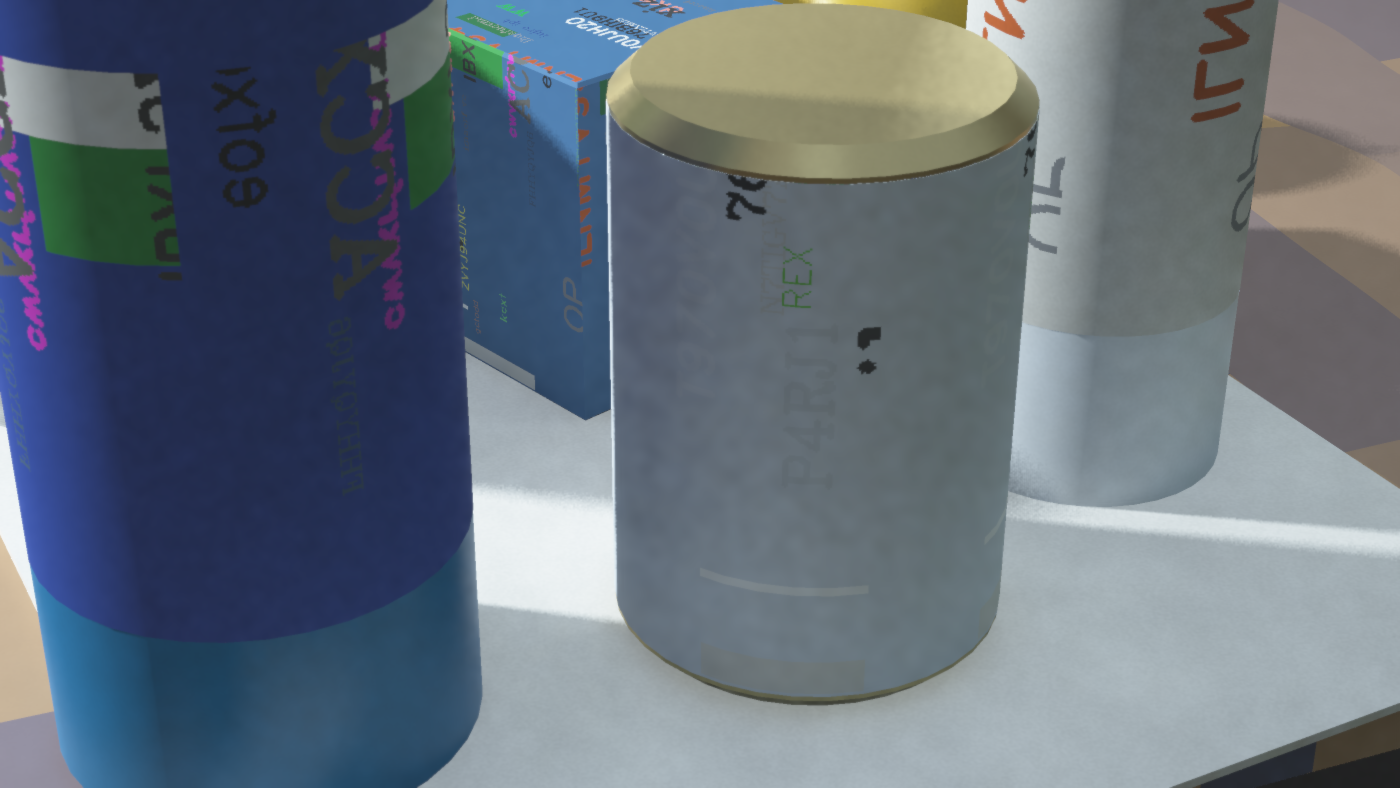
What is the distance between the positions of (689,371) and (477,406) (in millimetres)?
134

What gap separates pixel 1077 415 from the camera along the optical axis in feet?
1.525

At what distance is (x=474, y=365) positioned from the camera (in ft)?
1.730

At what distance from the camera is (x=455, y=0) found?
1.671 feet

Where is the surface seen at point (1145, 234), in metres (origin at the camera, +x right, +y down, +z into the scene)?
(0.087, -0.031, 0.444)

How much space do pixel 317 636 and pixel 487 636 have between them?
0.231 ft

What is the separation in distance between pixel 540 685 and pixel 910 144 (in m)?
0.126

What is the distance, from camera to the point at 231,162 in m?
0.324

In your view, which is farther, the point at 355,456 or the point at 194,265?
the point at 355,456

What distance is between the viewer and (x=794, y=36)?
0.404 m

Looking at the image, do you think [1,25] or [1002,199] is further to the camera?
[1002,199]

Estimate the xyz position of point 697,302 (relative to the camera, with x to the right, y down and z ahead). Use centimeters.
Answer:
(0.0, -1.5, 37.8)

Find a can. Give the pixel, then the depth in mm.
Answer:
(815, 344), 374 mm

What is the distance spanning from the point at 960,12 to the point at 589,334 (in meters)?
0.163

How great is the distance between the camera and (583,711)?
413mm

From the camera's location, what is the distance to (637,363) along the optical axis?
1.300 ft

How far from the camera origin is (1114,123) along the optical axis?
43.3cm

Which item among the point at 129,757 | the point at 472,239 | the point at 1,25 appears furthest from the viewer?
the point at 472,239
